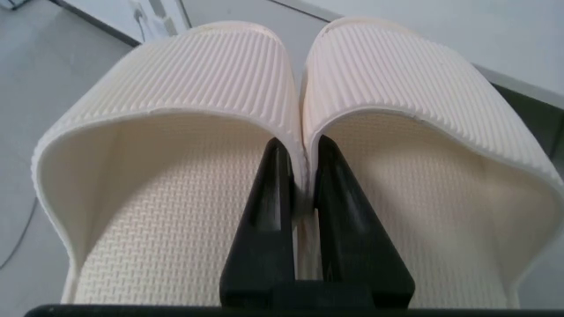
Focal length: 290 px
Please tell me the depth of the surface at (181, 164) as seen from the camera. Roughly is fine.
Looks like 22 cm.

From where this photo was taken, how far away is the surface at (188, 180)? Roughly is fine.
About 21 cm.

Give me the depth of the surface at (170, 25). Roughly is fine.
Approximately 81 cm.

Can you estimate how far the surface at (188, 180) is from the surface at (170, 25)? Roughly is fine.
roughly 76 cm

